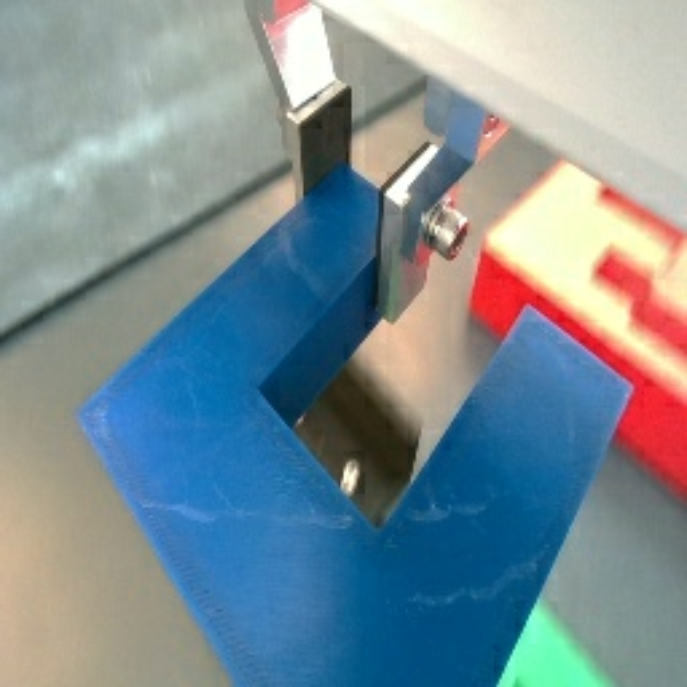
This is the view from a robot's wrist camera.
Pixel x=677, y=465 or pixel x=60, y=417, farther from camera? -> Between pixel x=677, y=465 and pixel x=60, y=417, the one lying at greater depth is pixel x=60, y=417.
Please tell me the depth of the red board at x=578, y=256 as seen from the camera. -> Seen from the camera, the red board at x=578, y=256 lies at a depth of 28.8cm.
How far away does pixel x=312, y=352 sit from the point where this was shot? -> The depth at pixel x=312, y=352 is 12.0cm.
